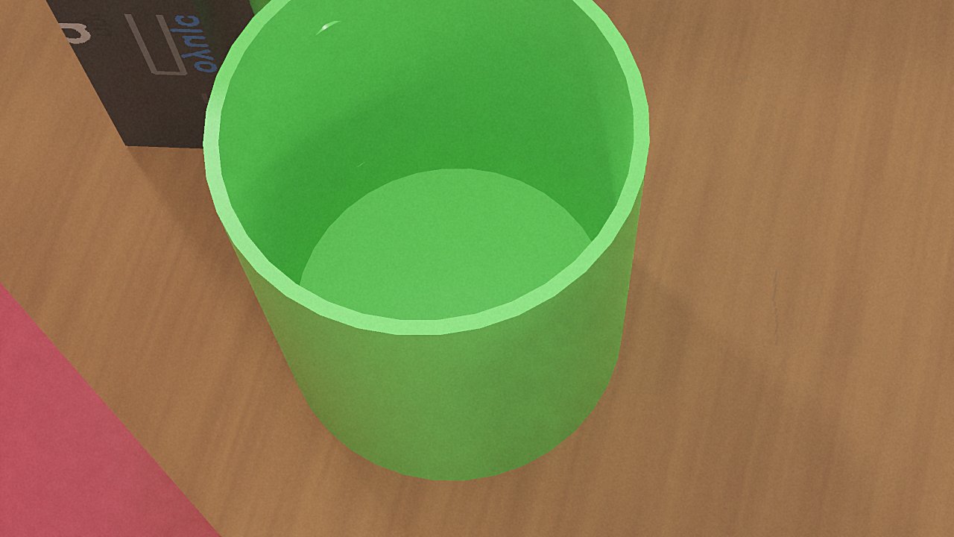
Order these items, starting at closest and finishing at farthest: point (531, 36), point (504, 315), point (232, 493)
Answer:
point (504, 315)
point (531, 36)
point (232, 493)

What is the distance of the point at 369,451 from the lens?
1.199ft

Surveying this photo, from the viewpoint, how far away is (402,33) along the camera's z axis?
0.34 metres

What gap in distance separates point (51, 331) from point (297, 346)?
10.7cm

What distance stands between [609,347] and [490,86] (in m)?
0.07

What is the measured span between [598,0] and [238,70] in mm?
152

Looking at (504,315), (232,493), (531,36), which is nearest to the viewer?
(504,315)

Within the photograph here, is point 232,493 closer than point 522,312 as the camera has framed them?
No

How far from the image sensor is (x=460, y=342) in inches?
11.13

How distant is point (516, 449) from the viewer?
35.8 cm

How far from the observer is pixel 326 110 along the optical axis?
351 mm

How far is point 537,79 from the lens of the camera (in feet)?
1.13

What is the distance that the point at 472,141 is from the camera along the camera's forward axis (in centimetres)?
38.7

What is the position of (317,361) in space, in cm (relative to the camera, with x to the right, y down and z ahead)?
(-3.3, 1.9, 31.3)

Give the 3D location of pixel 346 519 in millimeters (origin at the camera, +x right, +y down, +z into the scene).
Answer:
(-32, 62, 370)

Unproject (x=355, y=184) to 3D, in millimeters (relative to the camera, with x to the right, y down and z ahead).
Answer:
(-32, -22, 391)

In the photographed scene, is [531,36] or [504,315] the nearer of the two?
[504,315]

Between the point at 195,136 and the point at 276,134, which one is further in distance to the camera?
the point at 195,136

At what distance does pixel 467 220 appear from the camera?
0.40 meters

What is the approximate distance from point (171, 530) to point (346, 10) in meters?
0.12

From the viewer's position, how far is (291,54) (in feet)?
1.05

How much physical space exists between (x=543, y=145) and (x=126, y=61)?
0.10 meters

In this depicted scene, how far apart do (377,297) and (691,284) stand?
0.08 meters
